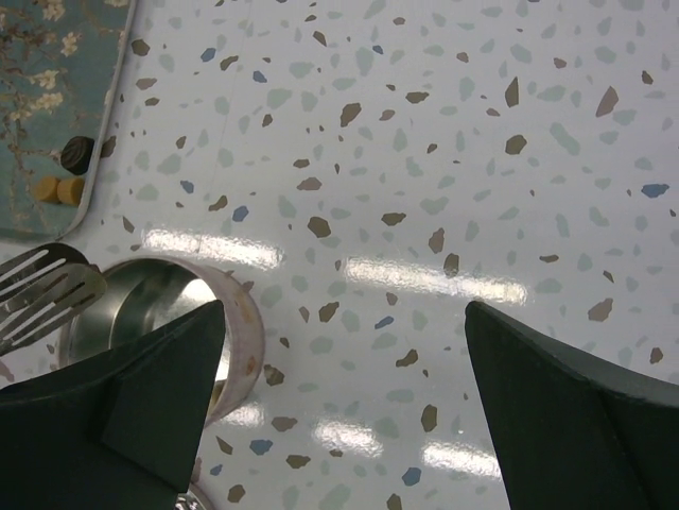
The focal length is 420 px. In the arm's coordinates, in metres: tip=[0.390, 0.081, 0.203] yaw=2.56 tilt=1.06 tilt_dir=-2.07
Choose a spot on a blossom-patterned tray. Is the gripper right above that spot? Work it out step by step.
Blossom-patterned tray: at (59, 45)
Going straight down, the gripper lands at: (379, 326)
Gap right in the picture ≈ -0.304 m
Gap up in the picture ≈ 0.268 m
Picture right, in the arm's axes = (cos(yaw), sin(yaw)) = (cos(2.56), sin(2.56)) = (-0.836, 0.549)
Picture up, in the arm's axes = (-sin(yaw), cos(yaw)) = (-0.549, -0.836)
Move = gap right × picture right + gap up × picture up = -0.304 × (-0.836, 0.549) + 0.268 × (-0.549, -0.836) = (0.107, -0.391) m
Target = tip + move = (0.390, 0.081) + (0.107, -0.391) = (0.497, -0.310) m
Length of the move = √(0.107² + (-0.391)²) = 0.405 m
Lined up (within 0.02 m)? 0.405 ≥ 0.02, so no
